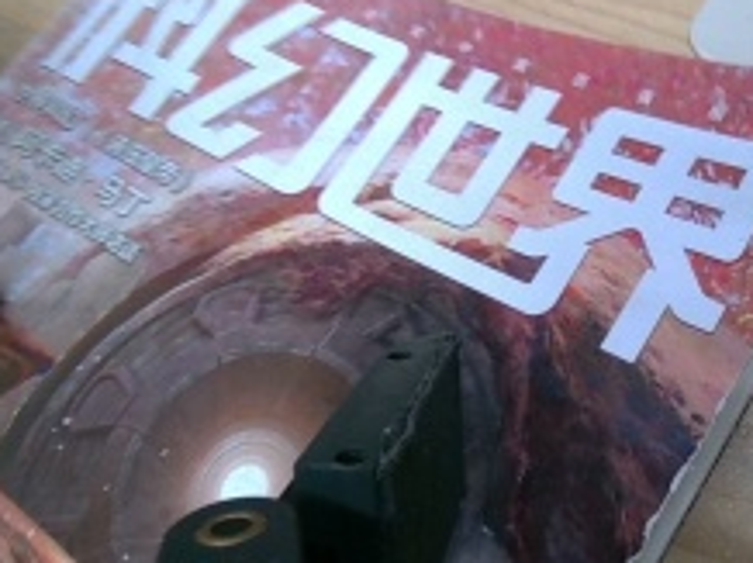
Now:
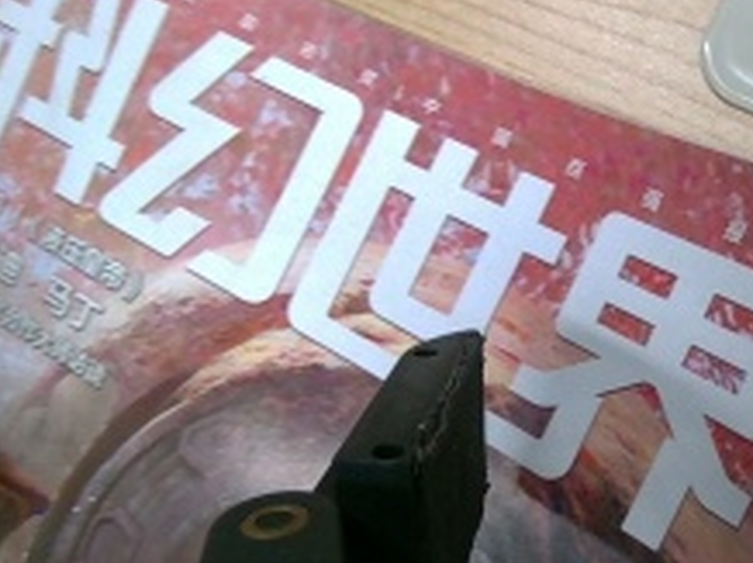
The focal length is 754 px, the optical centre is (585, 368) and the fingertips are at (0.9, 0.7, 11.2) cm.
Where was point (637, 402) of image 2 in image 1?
[622, 244]
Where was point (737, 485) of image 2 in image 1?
[712, 298]
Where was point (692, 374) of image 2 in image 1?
[674, 218]
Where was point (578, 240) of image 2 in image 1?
[579, 130]
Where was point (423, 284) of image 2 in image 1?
[440, 174]
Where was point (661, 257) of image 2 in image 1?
[651, 136]
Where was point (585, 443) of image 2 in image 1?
[571, 282]
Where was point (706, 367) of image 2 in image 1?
[687, 211]
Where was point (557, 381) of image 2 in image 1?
[550, 236]
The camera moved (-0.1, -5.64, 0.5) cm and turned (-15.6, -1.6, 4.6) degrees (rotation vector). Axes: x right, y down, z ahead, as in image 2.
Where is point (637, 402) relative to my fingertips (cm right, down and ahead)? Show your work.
Match in image 1: (622, 244)
Lens distortion: small
Without the rotation = (622, 244) rotated by (15.6, 1.6, -4.6) degrees = (628, 13)
Shift in y = 13 - 402 = -389 px
Pixels from centre = 13 - 368 = -355 px
Depth = (focal length · move down - pixels from centre · move ahead) / shift = (754 · (-5.64) - (-355) · 0.5) / (-389) = (-4252.56 - (-177.5)) / (-389) = -4075.06 / (-389) = 10.5 cm
Right of the camera = (x - centre x) · depth / focal length = (637 - 585) · 10.5 / 754 = 0.7 cm
Down from the camera = (y - centre y) · depth / focal length = (402 - 368) · 10.5 / 754 = 0.5 cm
Offset = (right, down, depth) - fingertips = (0.7, 0.5, 10.5) - (0.9, 0.7, 11.2) = (-0.2, -0.2, -0.7) cm
Between the fingers? yes
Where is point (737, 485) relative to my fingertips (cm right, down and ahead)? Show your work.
Match in image 1: (712, 298)
Lens distortion: small
Without the rotation = (712, 298) rotated by (15.6, 1.6, -4.6) degrees = (728, 67)
Shift in y = 67 - 485 = -418 px
Pixels from centre = 67 - 368 = -301 px
Depth = (focal length · move down - pixels from centre · move ahead) / shift = (754 · (-5.64) - (-301) · 0.5) / (-418) = (-4252.56 - (-150.5)) / (-418) = -4102.06 / (-418) = 9.8 cm
Right of the camera = (x - centre x) · depth / focal length = (737 - 585) · 9.8 / 754 = 2.0 cm
Down from the camera = (y - centre y) · depth / focal length = (485 - 368) · 9.8 / 754 = 1.5 cm
Offset = (right, down, depth) - fingertips = (2.0, 1.5, 9.8) - (0.9, 0.7, 11.2) = (1.1, 0.8, -1.4) cm
Between the fingers? yes
